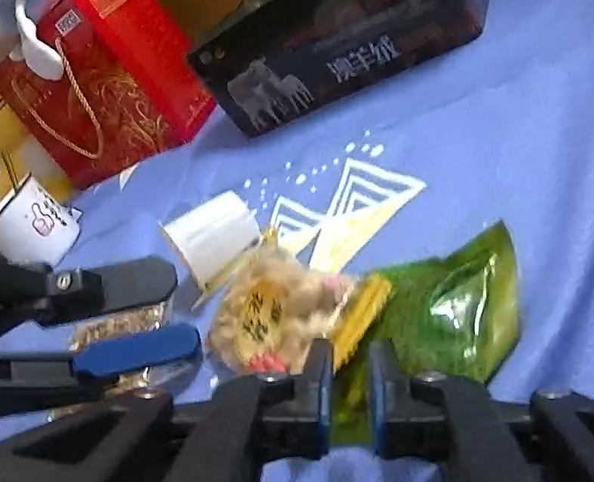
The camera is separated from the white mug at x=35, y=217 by 53.2 centimetres.
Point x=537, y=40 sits 25.6 centimetres from the camera.
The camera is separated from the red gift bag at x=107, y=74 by 51.7 centimetres.
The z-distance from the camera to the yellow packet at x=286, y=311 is 17.0 centimetres.
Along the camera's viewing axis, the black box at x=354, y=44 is 34.1 centimetres out.
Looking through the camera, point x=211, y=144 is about 45.3 centimetres away.
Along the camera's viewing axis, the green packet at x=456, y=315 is 14.8 centimetres out.
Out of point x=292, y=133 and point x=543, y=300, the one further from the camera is point x=292, y=133.
